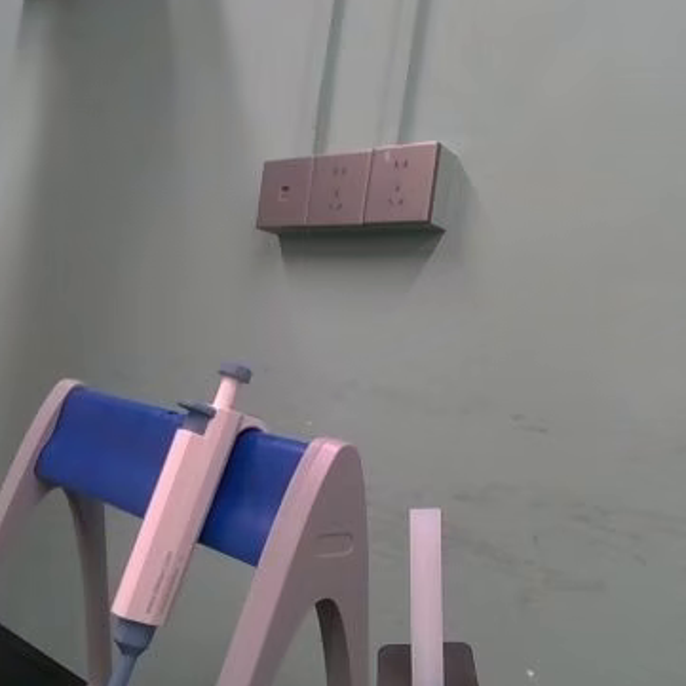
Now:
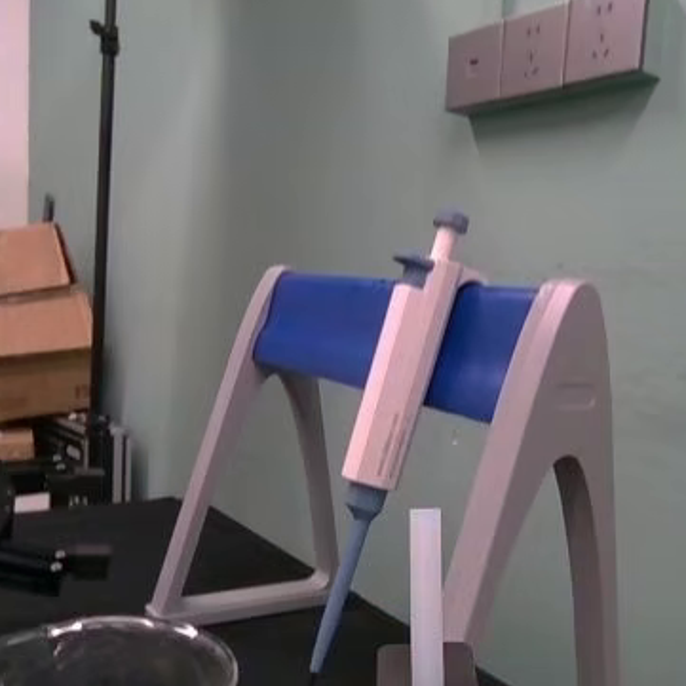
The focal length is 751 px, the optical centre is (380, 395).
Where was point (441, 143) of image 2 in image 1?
[251, 256]
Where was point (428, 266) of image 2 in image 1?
[210, 414]
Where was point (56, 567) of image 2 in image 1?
out of view
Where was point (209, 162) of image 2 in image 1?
[14, 237]
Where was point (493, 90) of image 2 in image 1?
[300, 217]
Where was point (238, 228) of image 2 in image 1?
[38, 309]
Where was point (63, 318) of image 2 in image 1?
out of view
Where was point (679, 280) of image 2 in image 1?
[454, 409]
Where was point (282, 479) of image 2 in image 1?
[63, 575]
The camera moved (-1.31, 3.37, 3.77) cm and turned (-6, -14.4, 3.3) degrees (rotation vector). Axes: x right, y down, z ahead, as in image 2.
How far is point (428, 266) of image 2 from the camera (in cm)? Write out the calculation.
Same point in image 1: (210, 414)
Lens distortion: small
With the camera's turn undone = (210, 414) rotated by (6, 14.4, -3.3) degrees = (401, 340)
Parallax in y = 340 - 266 = 74 px
Pixels from centre = 340 - 395 = -55 px
Depth = (focal length * move down - pixels from centre * move ahead) / parallax = (751 * 3.37 - (-55) * 3.77) / 74 = (2530.87 - (-207.35)) / 74 = 2738.22 / 74 = 37.0 cm
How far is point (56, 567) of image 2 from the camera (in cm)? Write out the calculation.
Same point in image 1: out of view, so can't triangulate
Estimated depth ≈ 39.1 cm
